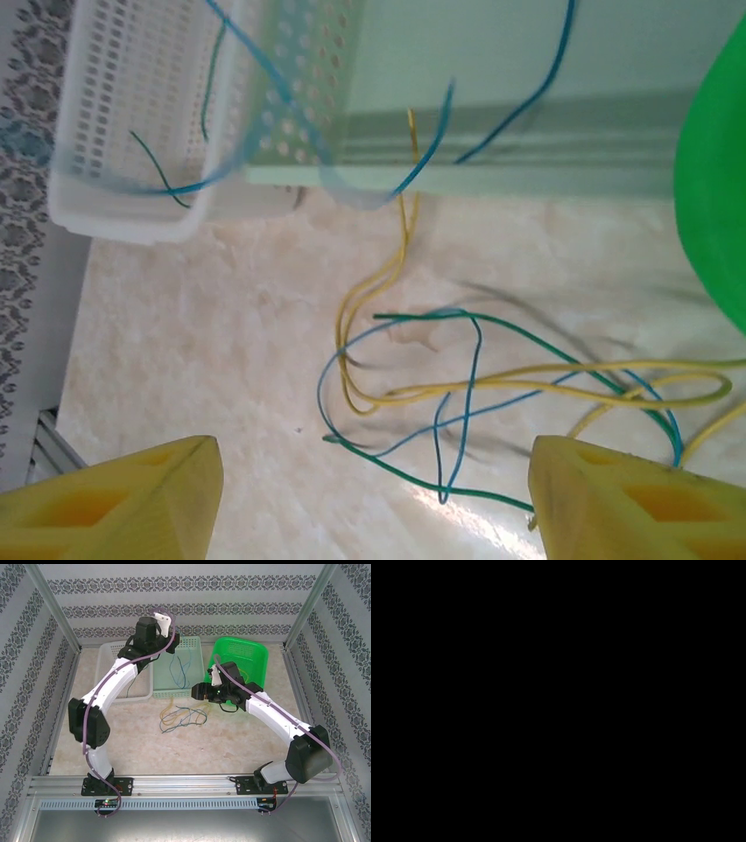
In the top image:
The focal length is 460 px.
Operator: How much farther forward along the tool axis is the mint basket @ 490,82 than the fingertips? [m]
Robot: 0.232
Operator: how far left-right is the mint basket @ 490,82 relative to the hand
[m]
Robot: right by 0.071
